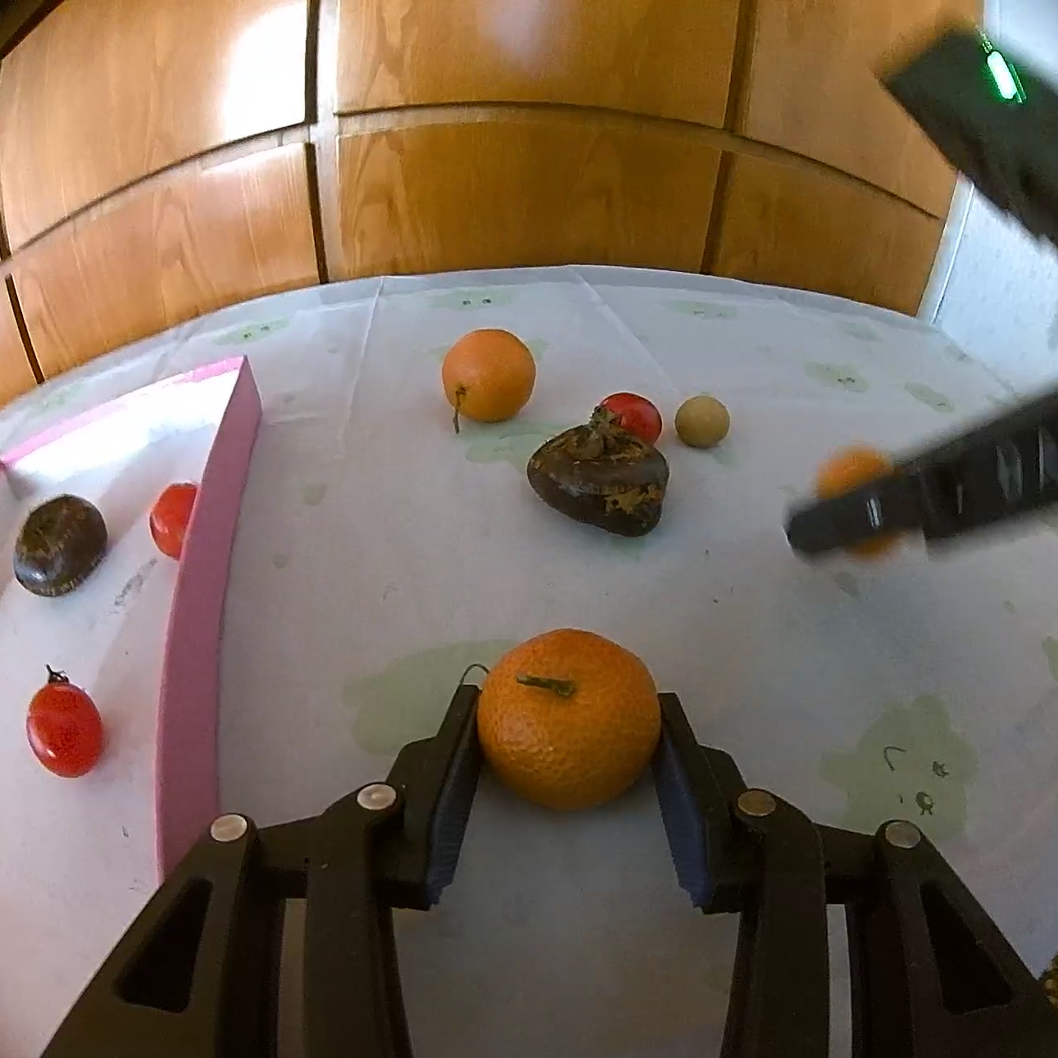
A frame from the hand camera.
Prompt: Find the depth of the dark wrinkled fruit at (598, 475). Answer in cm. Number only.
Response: 16.1

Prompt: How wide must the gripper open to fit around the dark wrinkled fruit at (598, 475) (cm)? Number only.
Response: 4.7

